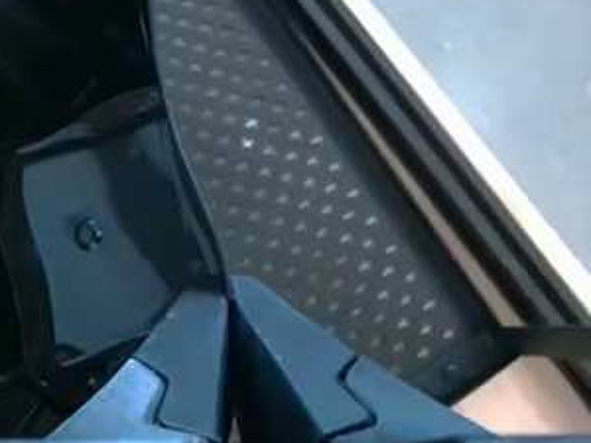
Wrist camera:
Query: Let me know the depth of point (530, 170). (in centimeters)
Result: Roughly 127.6cm from the viewpoint.
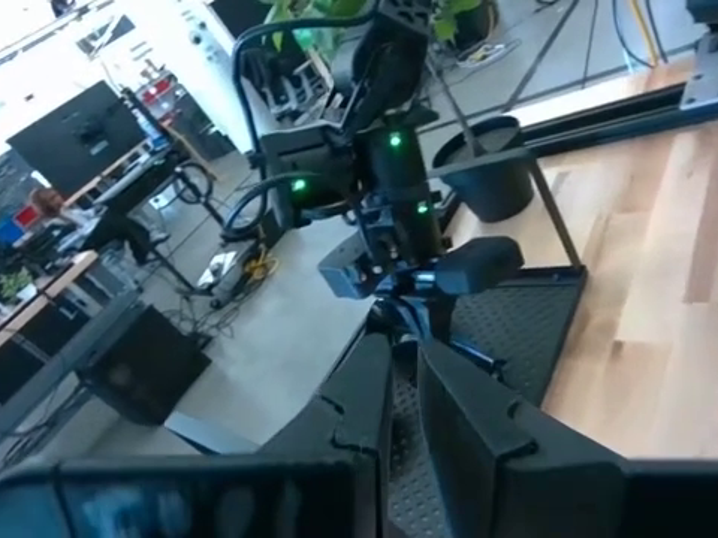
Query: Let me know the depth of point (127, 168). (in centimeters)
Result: Roughly 318.0cm from the viewpoint.
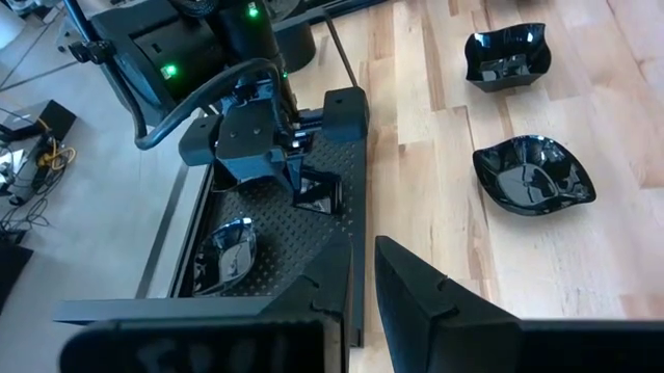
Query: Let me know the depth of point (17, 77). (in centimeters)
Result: Roughly 369.9cm from the viewpoint.
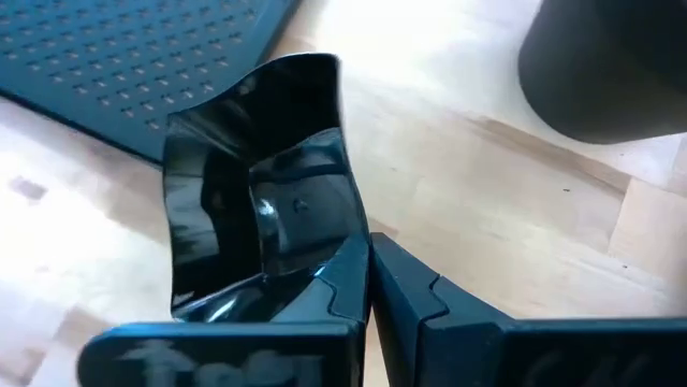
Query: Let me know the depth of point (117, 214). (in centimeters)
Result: Roughly 18.3cm from the viewpoint.
